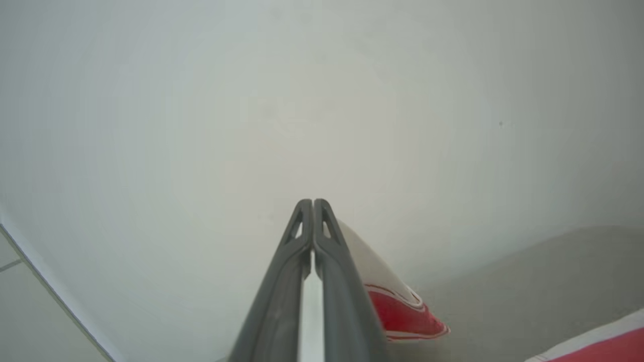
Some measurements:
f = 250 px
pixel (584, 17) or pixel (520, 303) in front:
pixel (520, 303)
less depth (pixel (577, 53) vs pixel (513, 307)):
pixel (513, 307)
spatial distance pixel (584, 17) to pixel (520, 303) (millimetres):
501
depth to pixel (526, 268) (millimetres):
377
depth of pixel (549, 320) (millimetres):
290
